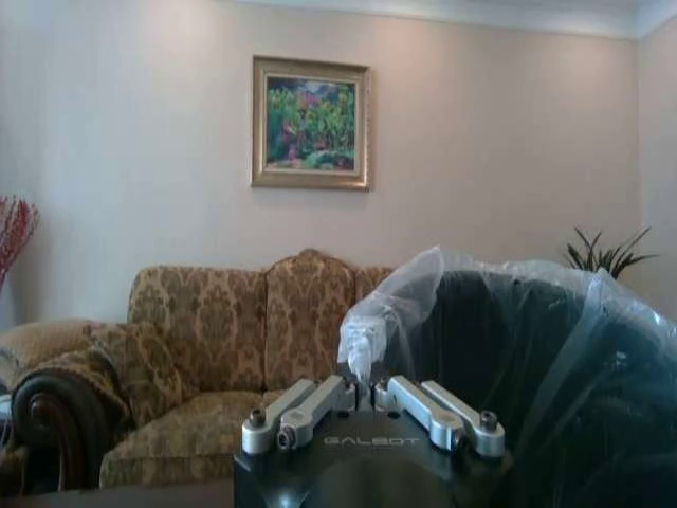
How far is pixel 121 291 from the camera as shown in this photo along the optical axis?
215.8 cm

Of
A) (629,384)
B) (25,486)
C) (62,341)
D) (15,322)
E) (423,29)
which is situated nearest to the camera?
(629,384)

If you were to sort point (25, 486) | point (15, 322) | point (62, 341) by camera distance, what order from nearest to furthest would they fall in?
point (25, 486)
point (62, 341)
point (15, 322)

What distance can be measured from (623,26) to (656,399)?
137.79 inches

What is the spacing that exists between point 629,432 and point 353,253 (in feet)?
7.057

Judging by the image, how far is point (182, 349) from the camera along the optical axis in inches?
73.31

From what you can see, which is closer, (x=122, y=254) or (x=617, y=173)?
(x=122, y=254)

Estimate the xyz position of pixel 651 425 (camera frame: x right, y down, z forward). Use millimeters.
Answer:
(215, 88, 239)

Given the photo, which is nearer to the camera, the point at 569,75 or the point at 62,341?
the point at 62,341

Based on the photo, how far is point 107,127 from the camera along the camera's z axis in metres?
2.191

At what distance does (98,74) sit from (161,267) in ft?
3.553

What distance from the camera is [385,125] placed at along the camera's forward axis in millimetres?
2456

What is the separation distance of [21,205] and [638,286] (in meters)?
4.285

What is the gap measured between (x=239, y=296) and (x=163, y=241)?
25.83 inches

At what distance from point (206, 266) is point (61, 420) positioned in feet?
3.514

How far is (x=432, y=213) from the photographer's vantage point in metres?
2.481

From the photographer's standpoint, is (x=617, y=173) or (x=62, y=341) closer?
(x=62, y=341)

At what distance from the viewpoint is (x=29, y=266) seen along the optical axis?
2.098 metres

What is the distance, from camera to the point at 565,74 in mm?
2663

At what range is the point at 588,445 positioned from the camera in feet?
0.864

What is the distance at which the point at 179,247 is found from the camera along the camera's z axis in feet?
7.293

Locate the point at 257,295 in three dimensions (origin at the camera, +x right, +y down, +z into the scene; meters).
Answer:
(-0.498, 0.168, 2.008)

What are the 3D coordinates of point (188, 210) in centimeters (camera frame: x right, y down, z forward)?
(-100.4, -23.1, 224.0)
